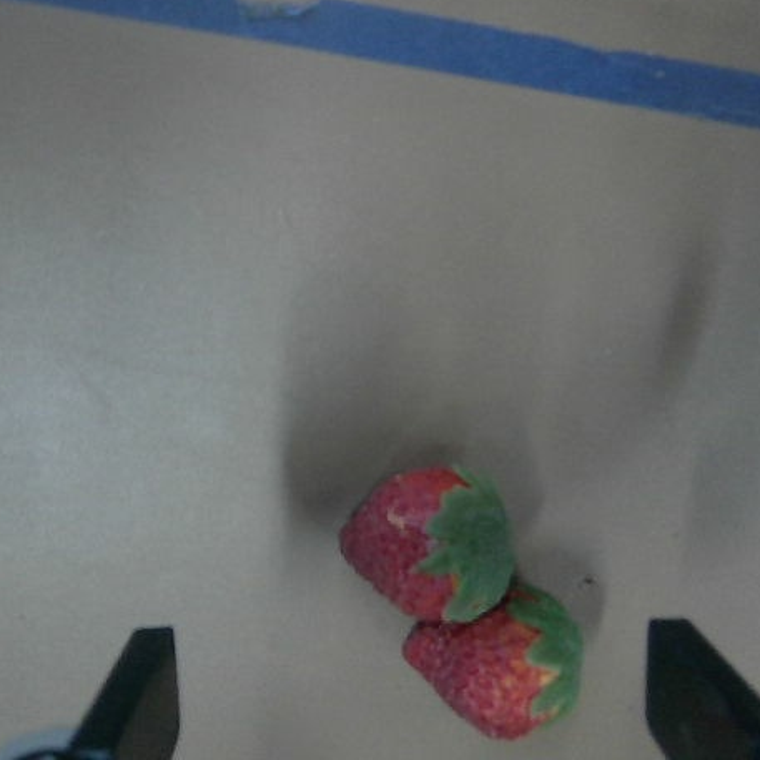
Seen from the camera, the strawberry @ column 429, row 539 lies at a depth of 15 centimeters.
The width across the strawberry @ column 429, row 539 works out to 3 centimeters.
